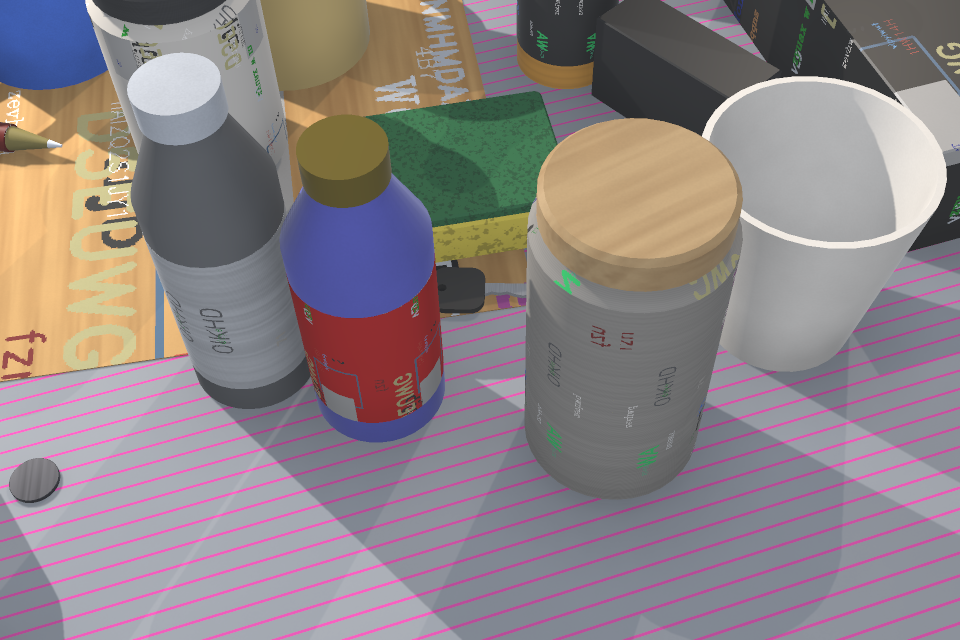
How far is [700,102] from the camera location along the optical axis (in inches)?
21.14

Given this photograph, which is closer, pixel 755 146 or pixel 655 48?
pixel 755 146

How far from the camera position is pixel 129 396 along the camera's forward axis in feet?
1.613

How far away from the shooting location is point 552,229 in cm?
35.4

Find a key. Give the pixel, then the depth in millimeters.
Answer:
(470,289), 517 millimeters

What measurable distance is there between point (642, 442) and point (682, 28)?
227 mm

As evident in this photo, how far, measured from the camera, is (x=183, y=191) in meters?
0.392

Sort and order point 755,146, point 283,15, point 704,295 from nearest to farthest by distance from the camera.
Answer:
point 704,295 < point 755,146 < point 283,15

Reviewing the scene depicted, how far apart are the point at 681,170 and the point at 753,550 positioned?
16.0 cm

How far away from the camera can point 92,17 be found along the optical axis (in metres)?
0.489

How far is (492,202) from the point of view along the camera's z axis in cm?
51.1

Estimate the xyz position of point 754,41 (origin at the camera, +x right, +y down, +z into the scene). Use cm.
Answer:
(14.4, -14.6, 61.5)

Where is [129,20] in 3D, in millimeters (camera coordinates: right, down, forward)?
(-142, -121, 475)

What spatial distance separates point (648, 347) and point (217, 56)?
0.236 m

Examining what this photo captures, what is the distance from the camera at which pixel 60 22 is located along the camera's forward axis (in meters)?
0.580

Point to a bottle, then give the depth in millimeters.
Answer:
(363, 284), 397 millimeters

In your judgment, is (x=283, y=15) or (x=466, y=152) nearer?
(x=466, y=152)

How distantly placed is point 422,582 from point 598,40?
0.907ft

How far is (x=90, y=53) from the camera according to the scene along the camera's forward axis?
601mm
